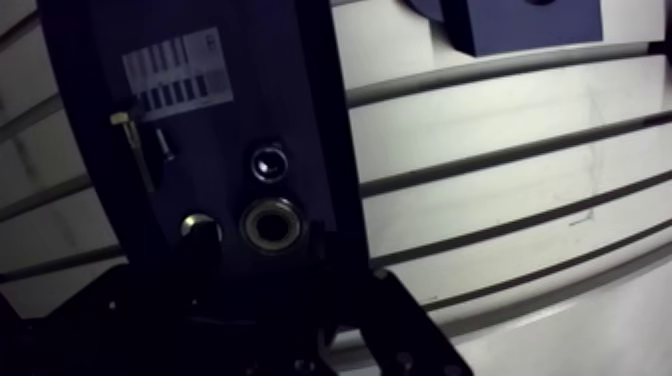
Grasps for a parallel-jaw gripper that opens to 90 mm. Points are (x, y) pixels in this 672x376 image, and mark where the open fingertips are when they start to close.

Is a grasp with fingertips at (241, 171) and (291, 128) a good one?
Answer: Yes

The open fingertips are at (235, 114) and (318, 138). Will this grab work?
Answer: No

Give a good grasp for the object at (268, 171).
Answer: [[231, 145], [312, 168]]

